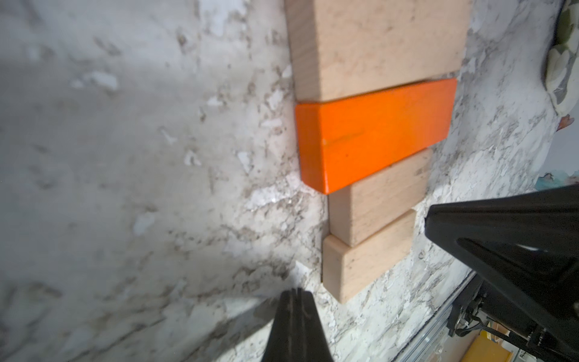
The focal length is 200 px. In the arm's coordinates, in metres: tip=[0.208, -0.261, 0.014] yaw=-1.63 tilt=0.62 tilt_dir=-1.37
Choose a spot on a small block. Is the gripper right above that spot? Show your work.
Small block: at (368, 204)
Spot straight below the gripper: (289, 295)
Error right in the image ≈ 0.031 m
Error up in the image ≈ 0.043 m
Image right, in the arm's axes = (cos(yaw), sin(yaw)) = (cos(-1.63), sin(-1.63)) = (-0.059, -0.998)
Image up, in the arm's axes = (-sin(yaw), cos(yaw)) = (0.998, -0.059)
Move = error right * image right + error up * image up = 0.031 * (-0.059, -0.998) + 0.043 * (0.998, -0.059) = (0.041, -0.033) m
New position = tip + move = (0.208, -0.261) + (0.041, -0.033) = (0.249, -0.294) m
Length of the move = sqrt(0.041^2 + (-0.033)^2) = 0.053 m
Lined up (within 0.02 m)? 0.053 >= 0.02, so no
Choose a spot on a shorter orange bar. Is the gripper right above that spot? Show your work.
Shorter orange bar: at (359, 133)
Spot straight below the gripper: (289, 295)
Error right in the image ≈ 0.020 m
Error up in the image ≈ 0.071 m
Image right, in the arm's axes = (cos(yaw), sin(yaw)) = (cos(-1.63), sin(-1.63)) = (-0.059, -0.998)
Image up, in the arm's axes = (-sin(yaw), cos(yaw)) = (0.998, -0.059)
Move = error right * image right + error up * image up = 0.020 * (-0.059, -0.998) + 0.071 * (0.998, -0.059) = (0.070, -0.024) m
New position = tip + move = (0.208, -0.261) + (0.070, -0.024) = (0.278, -0.285) m
Length of the move = sqrt(0.070^2 + (-0.024)^2) = 0.074 m
Lined up (within 0.02 m)? 0.074 >= 0.02, so no
